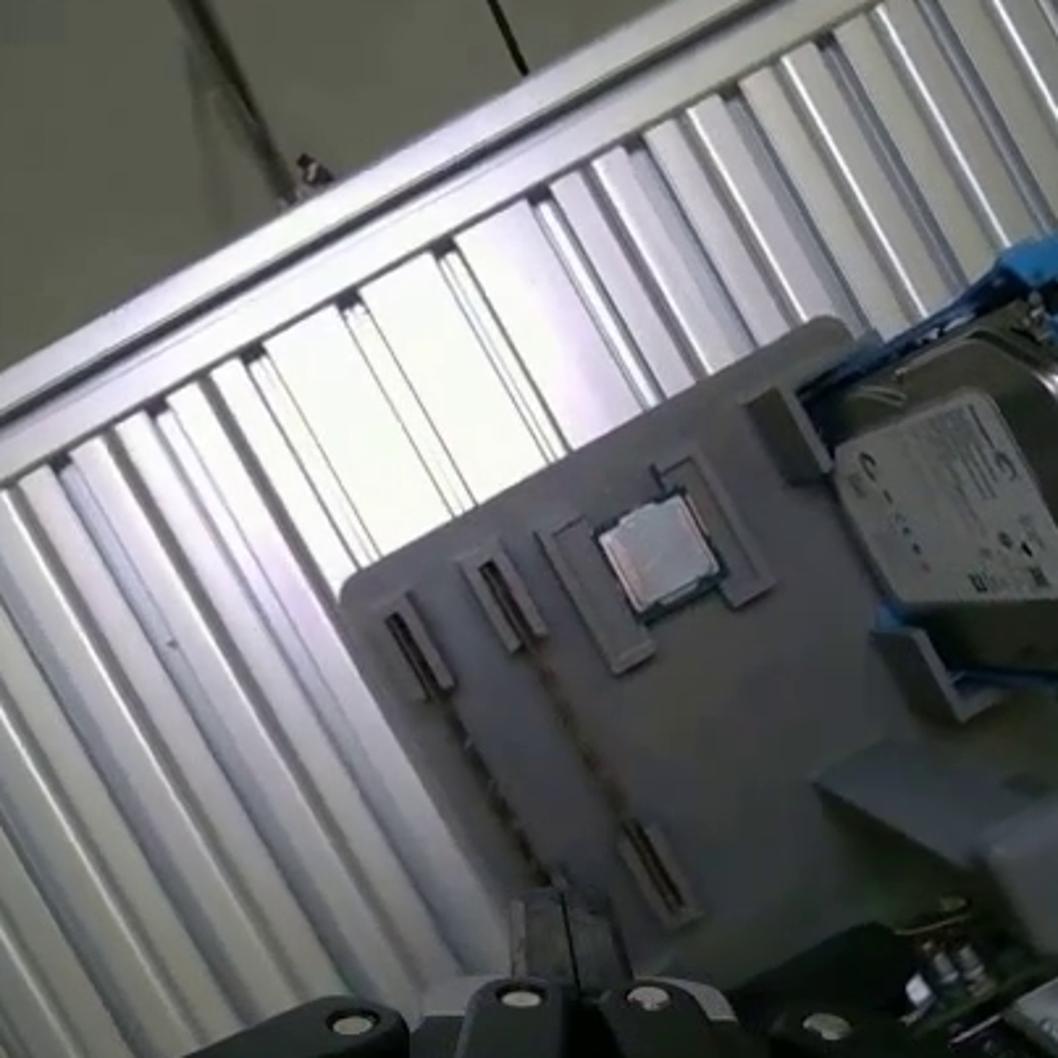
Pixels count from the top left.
Query: Planning a pinch grasp: is the silver processor chip seen at (657, 552) narrower than the 1.3 cm finger gap? Yes or no?
Result: No.
